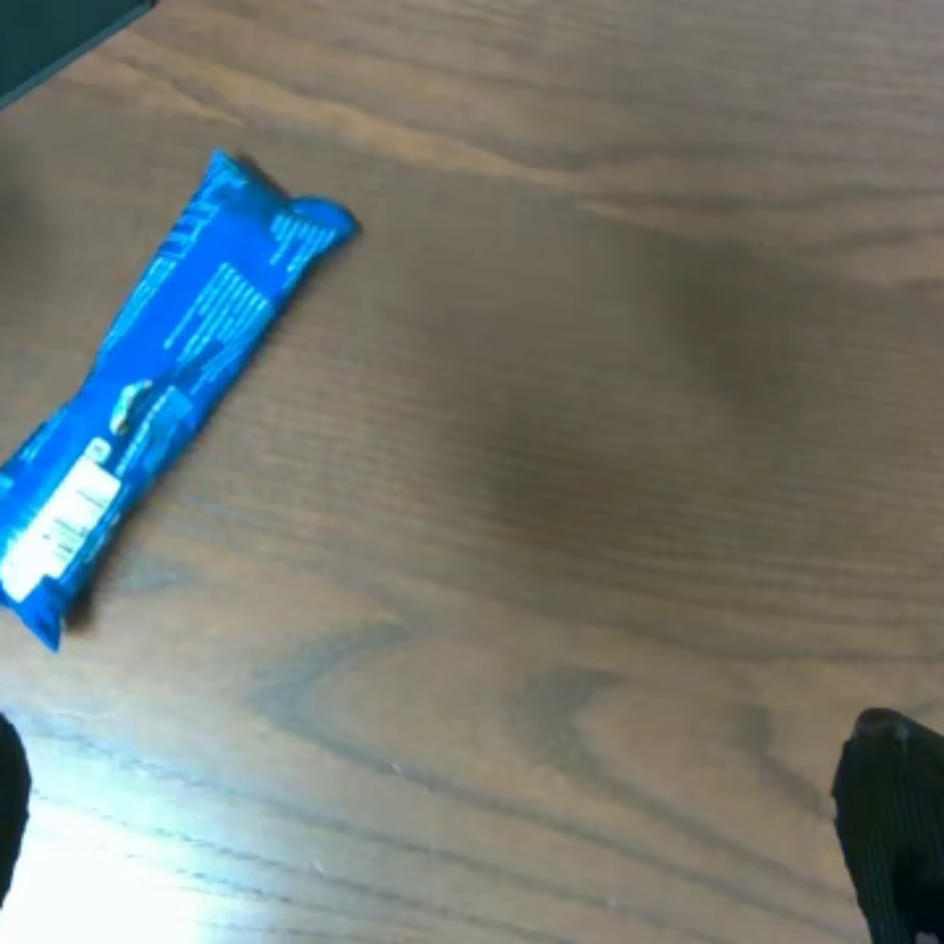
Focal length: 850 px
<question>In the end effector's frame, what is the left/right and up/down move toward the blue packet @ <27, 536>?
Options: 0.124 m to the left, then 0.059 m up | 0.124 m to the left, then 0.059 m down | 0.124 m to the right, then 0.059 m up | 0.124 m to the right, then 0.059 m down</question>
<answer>0.124 m to the left, then 0.059 m down</answer>
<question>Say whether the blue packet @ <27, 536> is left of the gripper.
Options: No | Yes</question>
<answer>Yes</answer>
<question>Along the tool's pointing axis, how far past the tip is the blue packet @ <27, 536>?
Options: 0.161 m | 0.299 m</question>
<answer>0.161 m</answer>
